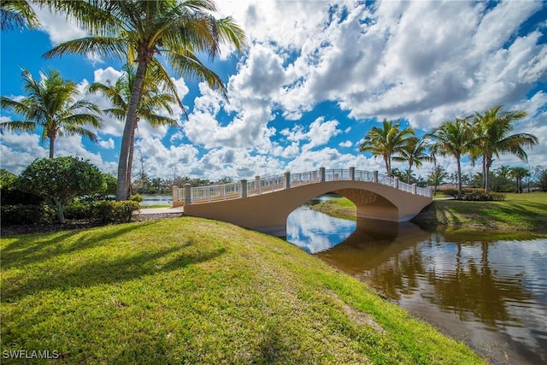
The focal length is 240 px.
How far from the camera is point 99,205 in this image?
8.19 m

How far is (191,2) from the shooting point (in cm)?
895

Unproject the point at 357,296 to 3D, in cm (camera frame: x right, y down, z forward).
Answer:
(179, 241, 508)

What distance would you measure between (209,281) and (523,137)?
2825cm

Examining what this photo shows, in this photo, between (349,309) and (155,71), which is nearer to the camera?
(349,309)

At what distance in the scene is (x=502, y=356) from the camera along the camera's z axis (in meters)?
4.14

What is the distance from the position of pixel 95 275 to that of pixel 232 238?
140 inches

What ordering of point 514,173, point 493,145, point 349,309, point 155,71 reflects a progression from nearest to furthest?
point 349,309 < point 155,71 < point 493,145 < point 514,173

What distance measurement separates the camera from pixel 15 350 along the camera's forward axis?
257 centimetres

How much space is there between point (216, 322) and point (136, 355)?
0.97 metres

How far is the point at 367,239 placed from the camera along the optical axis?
14.4 metres

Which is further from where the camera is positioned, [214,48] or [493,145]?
[493,145]

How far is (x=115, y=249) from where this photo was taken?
5.41 meters

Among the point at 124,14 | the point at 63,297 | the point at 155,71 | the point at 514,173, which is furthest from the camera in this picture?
the point at 514,173

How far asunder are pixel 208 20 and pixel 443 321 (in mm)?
10870

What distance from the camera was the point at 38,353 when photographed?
2.55 m

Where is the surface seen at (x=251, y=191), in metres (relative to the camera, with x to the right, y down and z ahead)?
(-1.14, 0.45, 12.57)

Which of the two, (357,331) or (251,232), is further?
(251,232)

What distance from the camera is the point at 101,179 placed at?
26.9ft

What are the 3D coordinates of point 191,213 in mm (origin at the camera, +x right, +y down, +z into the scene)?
(-3698, 1380, 10742)

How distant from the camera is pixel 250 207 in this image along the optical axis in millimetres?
12094

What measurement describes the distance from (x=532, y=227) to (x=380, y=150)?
1303 cm

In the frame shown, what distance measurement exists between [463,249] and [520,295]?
5593mm
